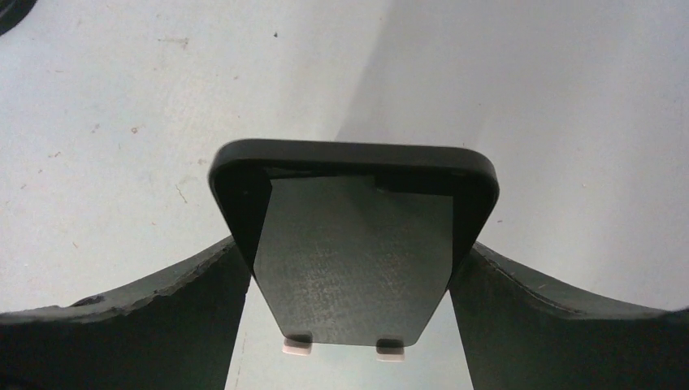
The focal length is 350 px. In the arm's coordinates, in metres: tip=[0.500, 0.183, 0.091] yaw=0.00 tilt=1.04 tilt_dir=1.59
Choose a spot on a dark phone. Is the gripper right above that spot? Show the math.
Dark phone: pixel (353, 244)
Going straight down, the gripper lands at: (345, 237)
Offset right in the picture ≈ 0.005 m
Offset up in the picture ≈ -0.004 m
Picture right, in the arm's axes = (cos(yaw), sin(yaw)) = (cos(0.00), sin(0.00)) = (1.000, 0.000)
Picture up, in the arm's axes = (-sin(yaw), cos(yaw)) = (0.000, 1.000)
Move = offset right · picture right + offset up · picture up = 0.005 · (1.000, 0.000) + (-0.004) · (0.000, 1.000) = (0.005, -0.004) m
Target = tip + move = (0.500, 0.183) + (0.005, -0.004) = (0.505, 0.179) m
Distance to move = √(0.005² + (-0.004)²) = 0.006 m
Lined up (within 0.02 m)? 0.006 < 0.02, so yes
